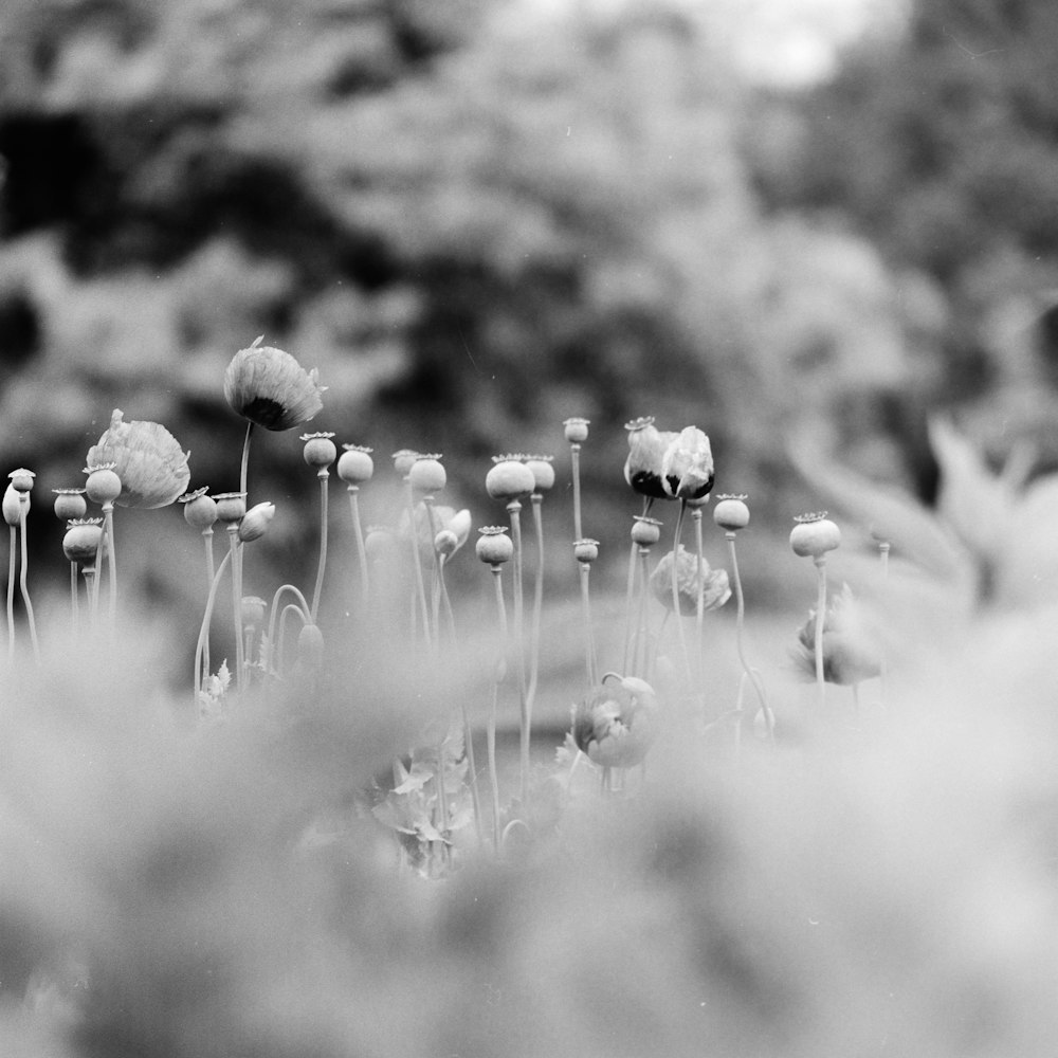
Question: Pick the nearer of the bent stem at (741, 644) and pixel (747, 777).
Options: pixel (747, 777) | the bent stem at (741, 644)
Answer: pixel (747, 777)

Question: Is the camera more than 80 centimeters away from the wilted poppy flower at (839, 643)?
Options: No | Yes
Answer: Yes

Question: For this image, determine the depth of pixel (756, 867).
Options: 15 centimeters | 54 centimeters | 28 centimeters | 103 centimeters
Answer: 103 centimeters

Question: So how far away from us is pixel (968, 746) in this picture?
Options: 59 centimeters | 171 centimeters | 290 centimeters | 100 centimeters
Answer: 100 centimeters

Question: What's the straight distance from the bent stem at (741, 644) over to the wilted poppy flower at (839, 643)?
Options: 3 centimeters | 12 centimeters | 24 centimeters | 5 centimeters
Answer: 12 centimeters

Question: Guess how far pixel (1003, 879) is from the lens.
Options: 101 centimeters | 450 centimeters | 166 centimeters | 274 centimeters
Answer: 101 centimeters

